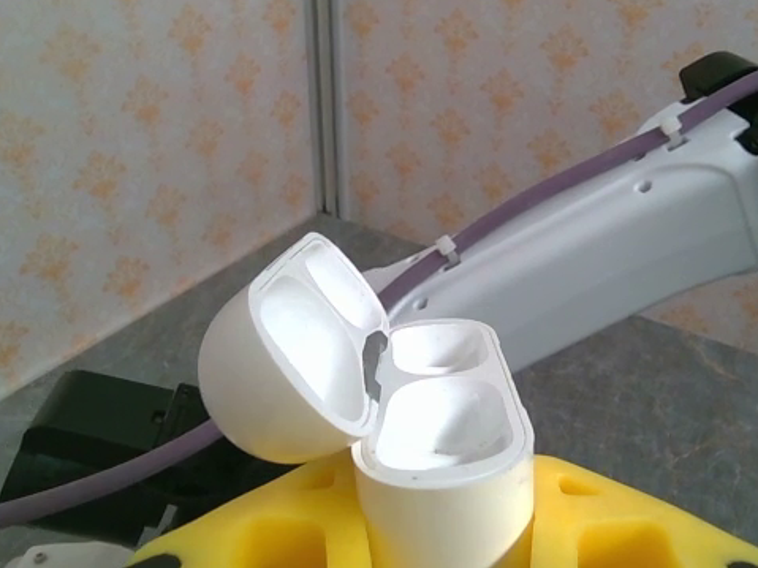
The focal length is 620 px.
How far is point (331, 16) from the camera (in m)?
0.83
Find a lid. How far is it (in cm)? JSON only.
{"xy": [290, 352], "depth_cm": 6.5}
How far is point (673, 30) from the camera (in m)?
0.65
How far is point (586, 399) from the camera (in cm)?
62.2
